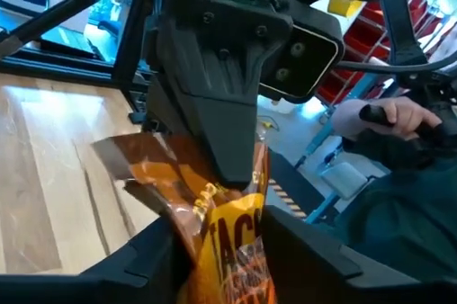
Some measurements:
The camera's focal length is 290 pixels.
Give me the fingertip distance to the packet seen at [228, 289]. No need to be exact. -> That's about 28 mm.
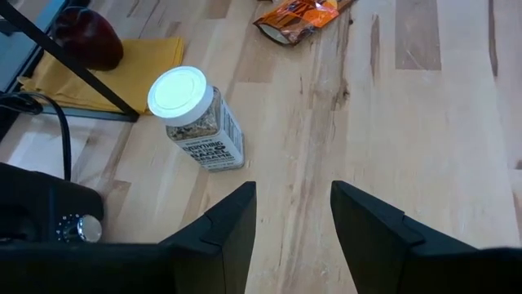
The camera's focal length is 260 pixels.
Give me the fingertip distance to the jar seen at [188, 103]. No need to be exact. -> That's about 106 mm.
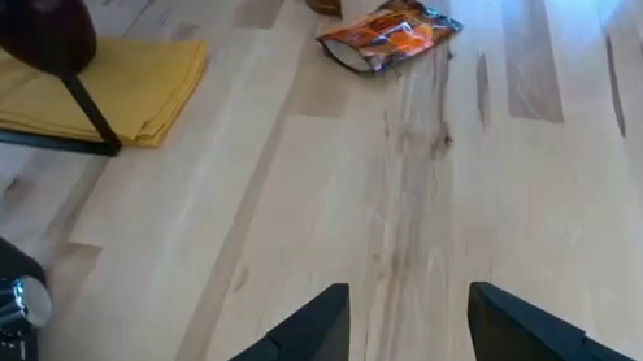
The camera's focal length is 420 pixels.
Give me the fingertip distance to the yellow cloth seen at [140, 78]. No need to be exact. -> That's about 337 mm.
